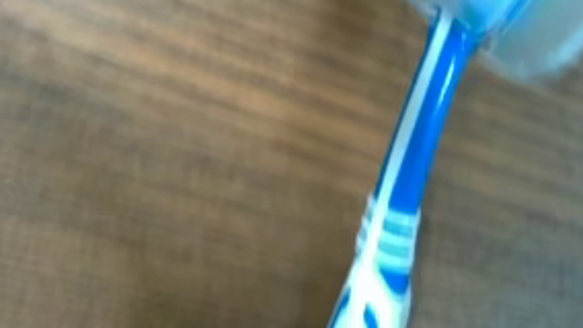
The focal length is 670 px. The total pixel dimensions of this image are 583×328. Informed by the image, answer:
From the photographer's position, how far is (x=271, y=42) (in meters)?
0.101

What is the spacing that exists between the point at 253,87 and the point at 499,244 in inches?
1.96

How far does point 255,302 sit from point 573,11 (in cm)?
6.8

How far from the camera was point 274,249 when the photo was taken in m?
0.112

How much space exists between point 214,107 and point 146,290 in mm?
34

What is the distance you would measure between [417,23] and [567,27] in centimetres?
2.4

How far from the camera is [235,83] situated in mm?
102

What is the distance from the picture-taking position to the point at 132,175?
10.7 centimetres

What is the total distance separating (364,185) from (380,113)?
12 mm

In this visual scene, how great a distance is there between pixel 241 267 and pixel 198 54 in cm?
3.6

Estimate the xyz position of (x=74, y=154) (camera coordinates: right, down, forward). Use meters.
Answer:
(-0.034, -0.001, 0.105)

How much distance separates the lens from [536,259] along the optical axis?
4.51 inches

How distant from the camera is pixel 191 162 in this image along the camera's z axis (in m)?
0.106

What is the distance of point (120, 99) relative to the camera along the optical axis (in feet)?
0.337

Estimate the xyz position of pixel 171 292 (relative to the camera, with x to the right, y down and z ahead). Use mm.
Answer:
(-21, 22, 114)

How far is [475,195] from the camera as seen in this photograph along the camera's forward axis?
0.361 feet

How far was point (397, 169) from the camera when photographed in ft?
0.308

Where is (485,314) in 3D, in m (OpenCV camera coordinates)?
(0.035, 0.027, 0.118)
